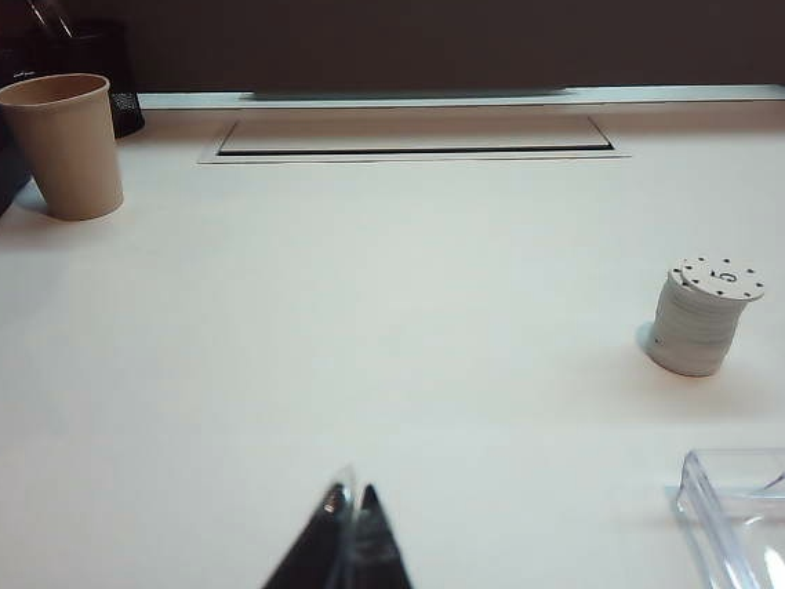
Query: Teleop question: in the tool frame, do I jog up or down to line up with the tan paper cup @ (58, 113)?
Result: It's down.
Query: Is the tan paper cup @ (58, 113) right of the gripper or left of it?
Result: Should be left.
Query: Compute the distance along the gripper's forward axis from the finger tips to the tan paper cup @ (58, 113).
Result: Close to 0.357 metres.
